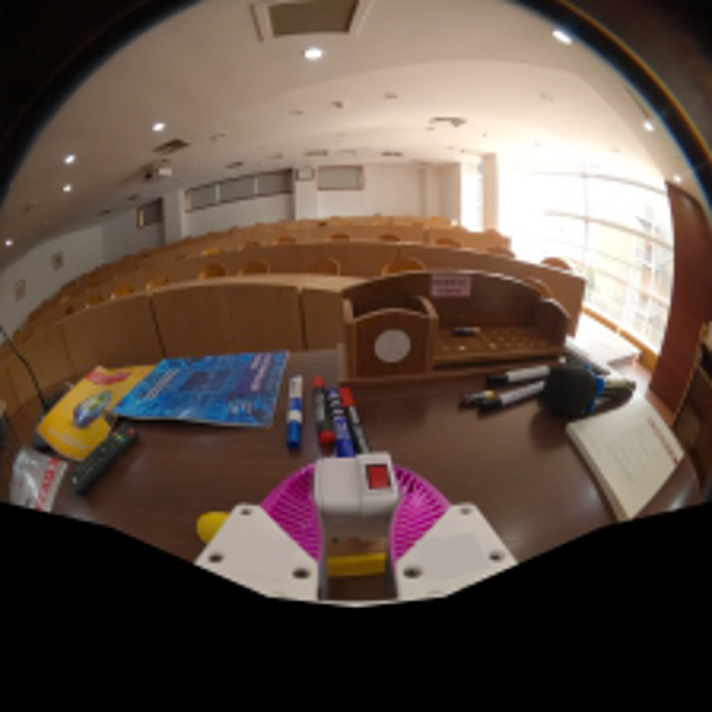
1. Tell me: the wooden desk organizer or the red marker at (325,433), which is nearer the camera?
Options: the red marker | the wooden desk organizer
the red marker
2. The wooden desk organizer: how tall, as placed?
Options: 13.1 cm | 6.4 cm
13.1 cm
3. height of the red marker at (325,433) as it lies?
1.5 cm
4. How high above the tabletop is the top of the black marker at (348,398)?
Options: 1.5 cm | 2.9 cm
1.5 cm
